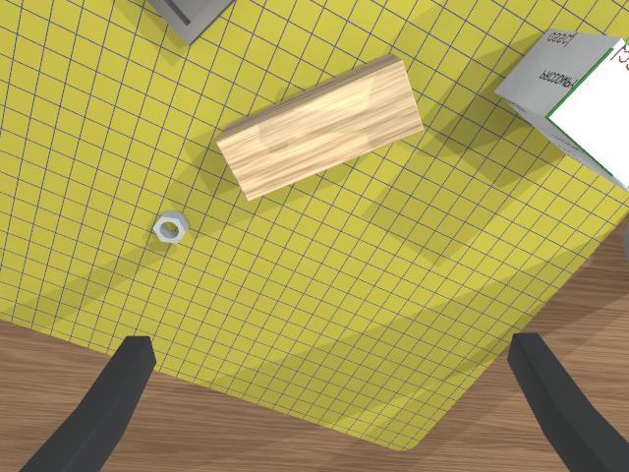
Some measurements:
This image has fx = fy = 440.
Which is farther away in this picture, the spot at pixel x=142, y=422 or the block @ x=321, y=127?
The spot at pixel x=142, y=422.
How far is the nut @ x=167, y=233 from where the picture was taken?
Around 309 millimetres.
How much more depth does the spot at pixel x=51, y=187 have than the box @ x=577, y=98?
Around 91 millimetres.
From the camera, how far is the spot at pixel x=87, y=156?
Around 287 millimetres.
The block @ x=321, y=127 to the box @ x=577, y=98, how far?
Around 124 millimetres.
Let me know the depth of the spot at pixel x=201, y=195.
Around 300 millimetres.
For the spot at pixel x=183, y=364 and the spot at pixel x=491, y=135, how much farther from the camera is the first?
Around 90 millimetres.
